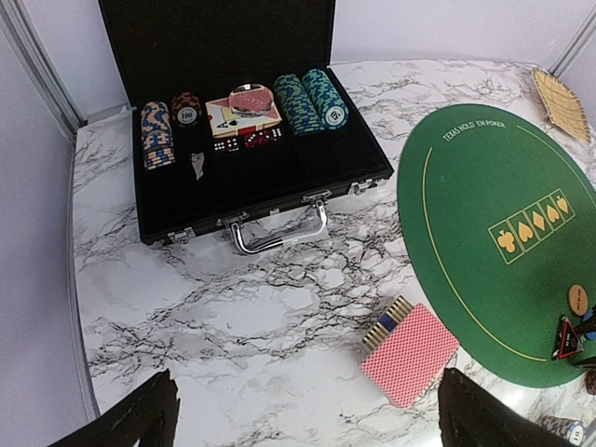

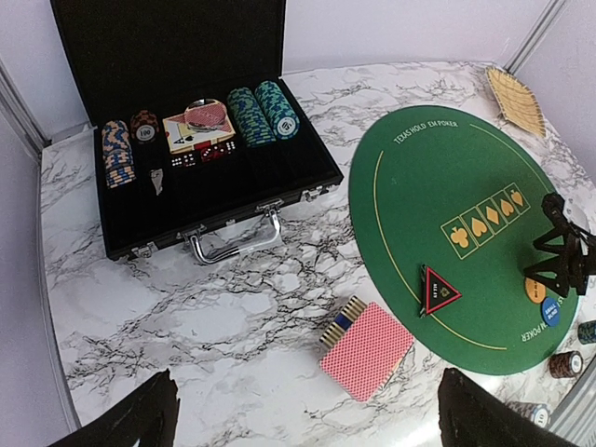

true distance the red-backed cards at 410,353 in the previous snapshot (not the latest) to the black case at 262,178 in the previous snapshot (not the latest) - 249 mm.
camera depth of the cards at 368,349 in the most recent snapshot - 298 mm.
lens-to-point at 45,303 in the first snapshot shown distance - 280 mm.
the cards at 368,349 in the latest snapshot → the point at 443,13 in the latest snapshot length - 644 mm.
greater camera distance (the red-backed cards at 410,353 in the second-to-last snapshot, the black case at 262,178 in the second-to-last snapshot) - The black case.
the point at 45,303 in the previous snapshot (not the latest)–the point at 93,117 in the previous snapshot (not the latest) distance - 303 mm.
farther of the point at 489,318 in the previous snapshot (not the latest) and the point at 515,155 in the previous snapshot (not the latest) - The point at 515,155 in the previous snapshot (not the latest).
